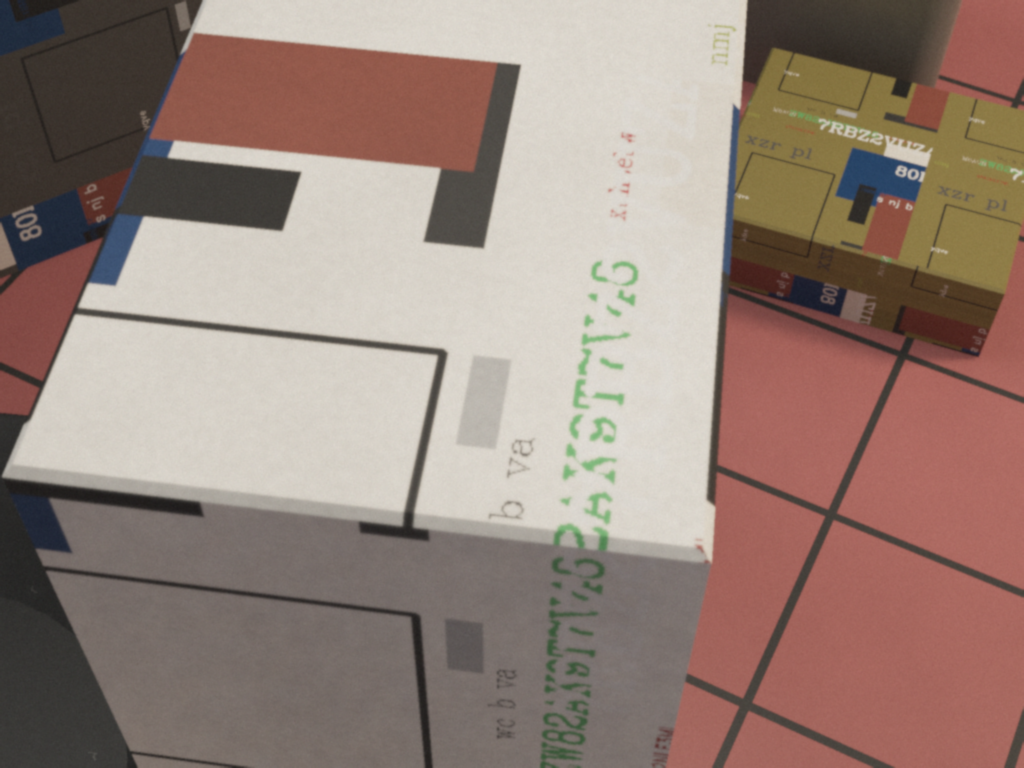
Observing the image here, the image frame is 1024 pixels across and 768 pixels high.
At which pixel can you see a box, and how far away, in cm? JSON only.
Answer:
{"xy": [877, 200], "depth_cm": 39.5}

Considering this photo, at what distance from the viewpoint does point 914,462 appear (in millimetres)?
376

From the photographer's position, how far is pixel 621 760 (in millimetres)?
141

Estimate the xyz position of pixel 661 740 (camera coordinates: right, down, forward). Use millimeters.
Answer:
(14, 33, 136)

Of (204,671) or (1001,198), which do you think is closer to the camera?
(204,671)

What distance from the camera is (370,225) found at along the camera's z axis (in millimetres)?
131

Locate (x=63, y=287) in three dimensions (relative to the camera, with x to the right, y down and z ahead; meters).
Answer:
(-0.124, -0.027, 0.409)

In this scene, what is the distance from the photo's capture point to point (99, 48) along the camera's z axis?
1.230 ft

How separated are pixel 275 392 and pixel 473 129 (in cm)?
3.5

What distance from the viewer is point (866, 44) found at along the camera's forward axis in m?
0.438

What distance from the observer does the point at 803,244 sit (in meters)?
0.389

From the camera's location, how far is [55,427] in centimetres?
11.7

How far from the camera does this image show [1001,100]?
46.0cm

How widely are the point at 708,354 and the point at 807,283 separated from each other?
11.21 inches

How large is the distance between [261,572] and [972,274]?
11.63 inches

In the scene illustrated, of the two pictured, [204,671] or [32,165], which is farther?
[32,165]

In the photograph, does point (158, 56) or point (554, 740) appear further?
point (158, 56)

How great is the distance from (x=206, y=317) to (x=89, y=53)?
27.4 centimetres
